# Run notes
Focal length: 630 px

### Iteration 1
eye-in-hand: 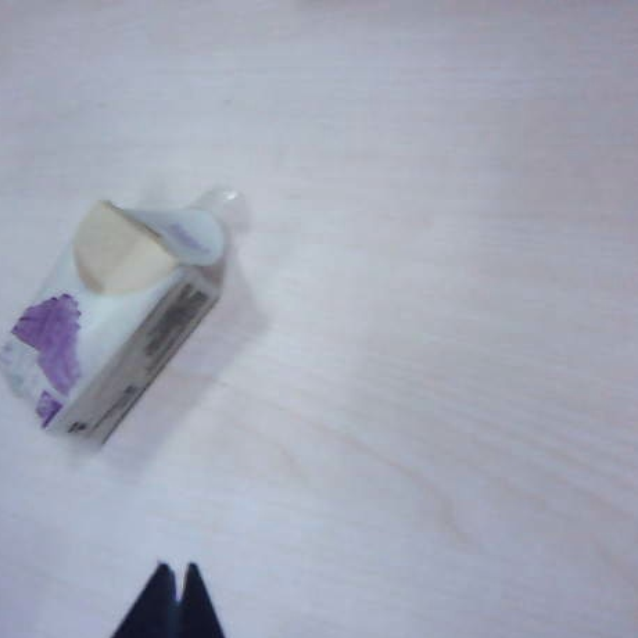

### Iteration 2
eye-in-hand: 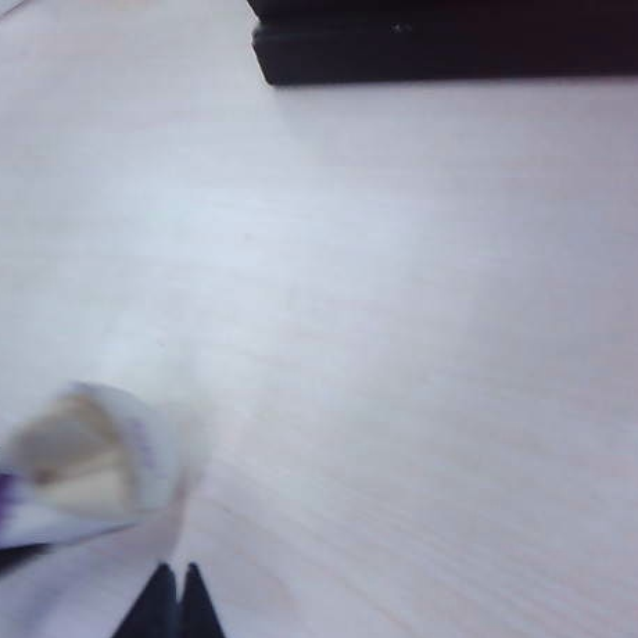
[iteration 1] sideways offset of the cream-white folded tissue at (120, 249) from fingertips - 3.6 cm left
